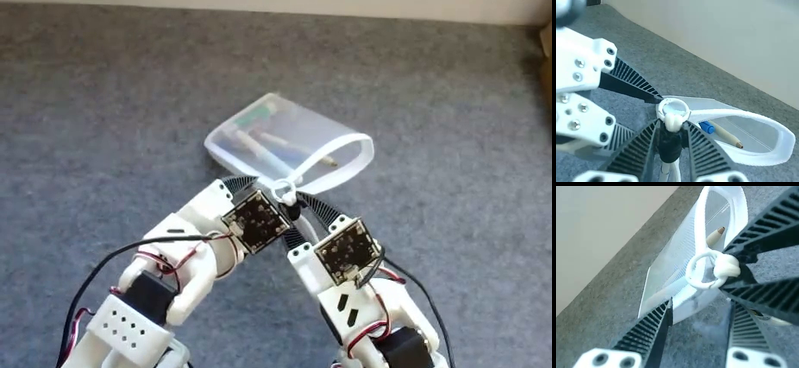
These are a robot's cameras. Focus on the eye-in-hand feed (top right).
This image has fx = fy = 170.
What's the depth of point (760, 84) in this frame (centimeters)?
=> 46.8 cm
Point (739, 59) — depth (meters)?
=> 0.467 m
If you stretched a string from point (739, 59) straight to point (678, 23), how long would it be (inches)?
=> 8.3 in
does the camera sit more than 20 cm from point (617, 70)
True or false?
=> false
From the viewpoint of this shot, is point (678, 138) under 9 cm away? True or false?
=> false
